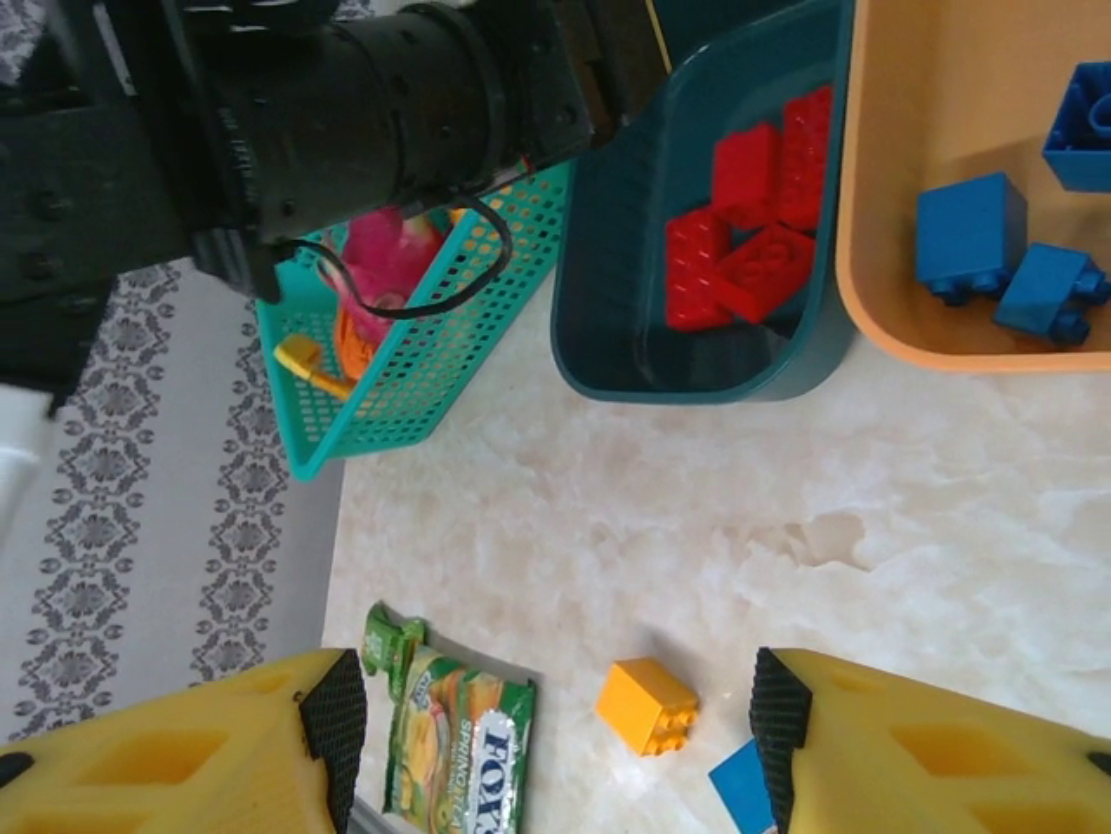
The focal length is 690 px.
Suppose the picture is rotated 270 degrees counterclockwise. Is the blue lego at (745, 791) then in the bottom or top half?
Bottom
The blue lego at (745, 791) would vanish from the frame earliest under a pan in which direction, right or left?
Left
